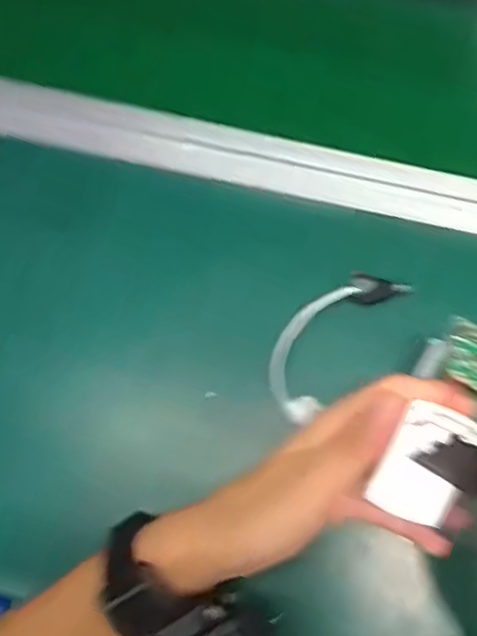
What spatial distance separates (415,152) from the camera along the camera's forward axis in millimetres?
1000

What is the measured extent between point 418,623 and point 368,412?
0.615ft

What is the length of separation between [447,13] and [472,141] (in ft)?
0.608

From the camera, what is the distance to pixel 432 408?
31.2 centimetres

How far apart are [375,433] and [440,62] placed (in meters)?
0.803

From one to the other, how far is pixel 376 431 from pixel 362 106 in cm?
77.3

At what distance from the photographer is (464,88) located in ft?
3.155

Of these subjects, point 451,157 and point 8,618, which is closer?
point 8,618

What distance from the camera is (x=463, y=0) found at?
2.982 feet

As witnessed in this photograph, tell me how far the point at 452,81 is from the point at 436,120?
0.188 feet

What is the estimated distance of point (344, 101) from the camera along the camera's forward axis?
966 millimetres

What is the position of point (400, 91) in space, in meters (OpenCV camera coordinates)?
(0.236, -0.324, 0.962)

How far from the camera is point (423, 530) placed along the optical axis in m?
0.328

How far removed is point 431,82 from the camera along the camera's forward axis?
3.151 ft

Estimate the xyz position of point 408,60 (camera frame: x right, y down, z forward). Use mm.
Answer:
(242, -361, 942)

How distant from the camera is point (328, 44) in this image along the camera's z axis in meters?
0.914

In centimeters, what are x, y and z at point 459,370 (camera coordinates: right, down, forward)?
(10.4, 2.4, 30.6)

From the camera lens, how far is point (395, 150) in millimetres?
1003

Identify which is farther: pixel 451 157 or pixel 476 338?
pixel 451 157

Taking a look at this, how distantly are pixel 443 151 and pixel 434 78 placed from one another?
10.8cm
